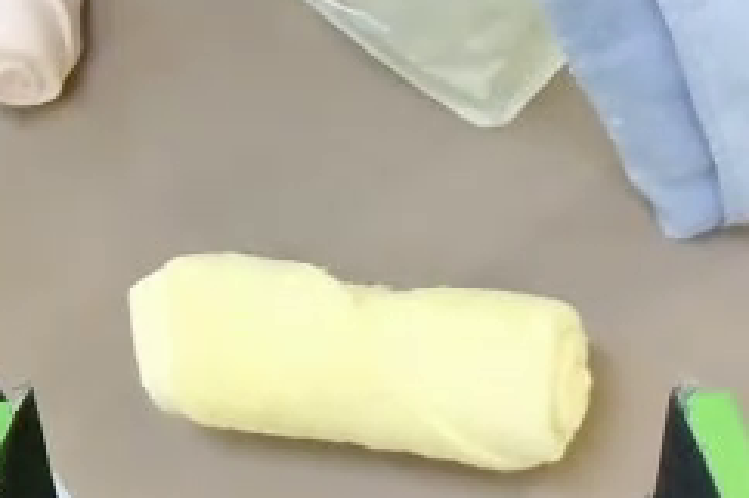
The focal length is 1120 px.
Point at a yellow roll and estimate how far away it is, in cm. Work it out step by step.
Pixel: (360, 360)
Edges: (347, 443), (368, 286)
Apparent size = √((368 − 347)² + (443 − 286)²) = 158 px
True size ≈ 7.7 cm
Depth = focal length × true size ÷ apparent size = 1120 × 7.7 ÷ 158 = 54.6 cm
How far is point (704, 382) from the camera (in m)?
0.520
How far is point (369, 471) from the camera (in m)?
0.563
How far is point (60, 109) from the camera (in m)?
0.777
